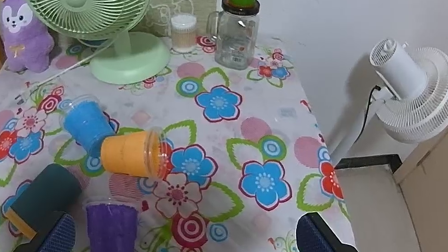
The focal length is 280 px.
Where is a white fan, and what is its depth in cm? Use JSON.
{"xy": [417, 103], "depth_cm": 52.7}
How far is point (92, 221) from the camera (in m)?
0.310
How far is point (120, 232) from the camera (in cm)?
30.7
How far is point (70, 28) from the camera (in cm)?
41.3
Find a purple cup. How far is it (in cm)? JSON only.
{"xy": [110, 222], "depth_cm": 30.7}
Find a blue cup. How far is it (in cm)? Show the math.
Pixel: (85, 122)
Edge pixels: (72, 135), (106, 117)
Span in the image = sqrt((106 - 72)^2 + (135 - 117)^2) = 38 px
Physical span: about 6.1 cm
Depth = focal length * physical span / span in the image = 280 * 6.1 / 38 = 44.9 cm
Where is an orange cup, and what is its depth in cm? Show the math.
Pixel: (135, 154)
Edge pixels: (133, 132), (133, 176)
Span in the image = 176 - 132 = 44 px
Physical span: about 6.0 cm
Depth = focal length * physical span / span in the image = 280 * 6.0 / 44 = 38.2 cm
